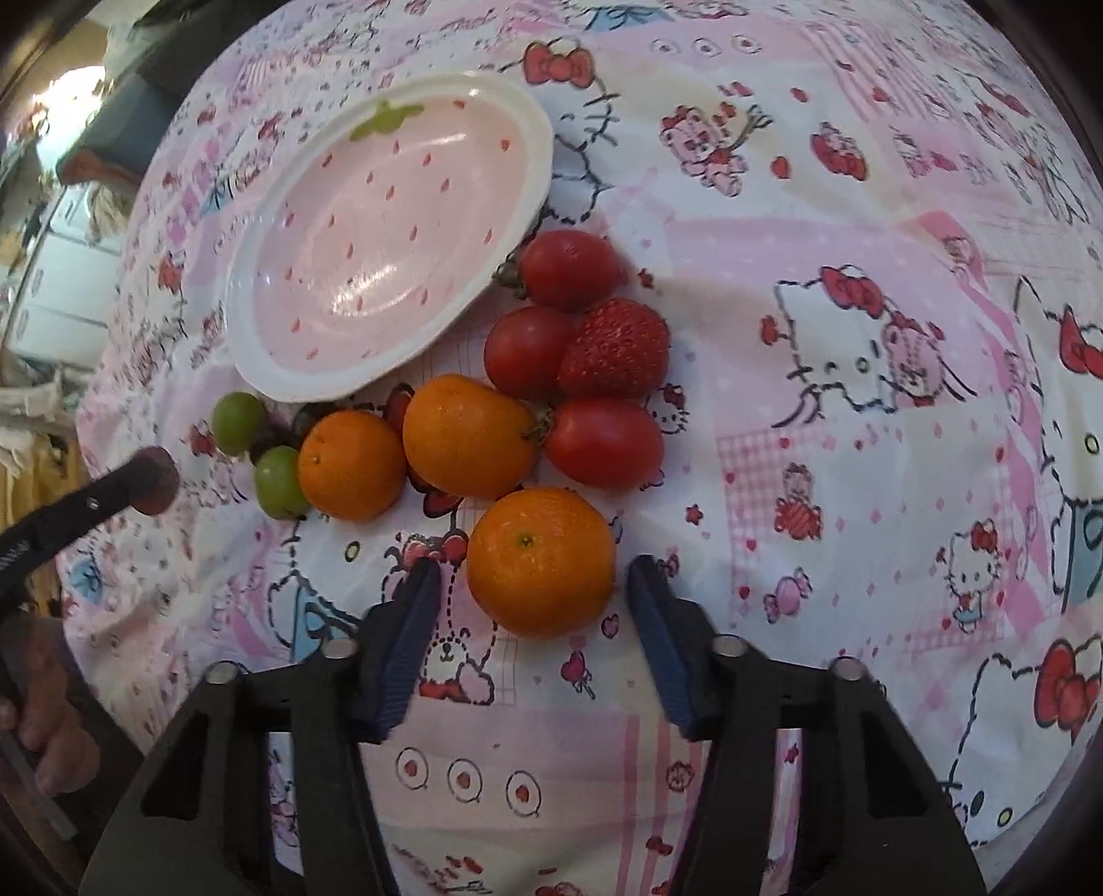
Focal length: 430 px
<question>need width of the orange seen at [542, 552]
[1] 1.9 cm
[2] 4.0 cm</question>
<answer>2</answer>
<question>Compare the depth of the orange seen at [542, 552] and the strawberry plate seen at [396, 213]. Which is farther?
[1] the orange
[2] the strawberry plate</question>
<answer>2</answer>
<question>How far do you reckon the pink Hello Kitty cloth seen at [855, 209] is from the orange seen at [542, 552]?
[1] 3.5 cm
[2] 5.9 cm
[3] 17.1 cm
[4] 10.1 cm</question>
<answer>3</answer>
